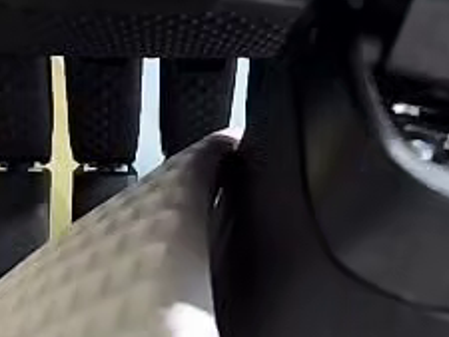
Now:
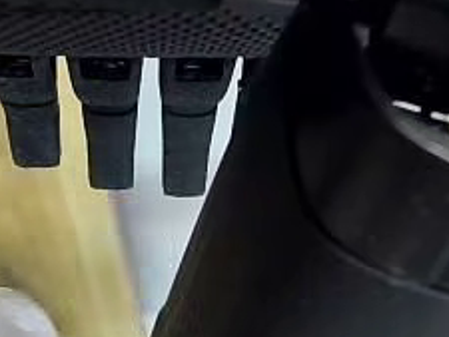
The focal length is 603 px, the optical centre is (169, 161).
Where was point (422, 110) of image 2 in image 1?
on the gripper
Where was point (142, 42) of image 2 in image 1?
on the gripper
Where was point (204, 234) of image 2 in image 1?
on the gripper
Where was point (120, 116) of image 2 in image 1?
on the gripper
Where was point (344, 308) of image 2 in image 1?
on the gripper
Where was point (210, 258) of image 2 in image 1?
on the gripper
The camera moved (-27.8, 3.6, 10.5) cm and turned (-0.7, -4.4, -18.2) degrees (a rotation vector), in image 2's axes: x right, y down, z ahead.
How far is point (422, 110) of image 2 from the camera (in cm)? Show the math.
Match in image 1: it moves with the camera, so can't triangulate
Depth by eye ~ 5.2 cm
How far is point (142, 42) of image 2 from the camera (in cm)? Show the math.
Match in image 1: it moves with the camera, so can't triangulate
Depth by eye ~ 8.3 cm
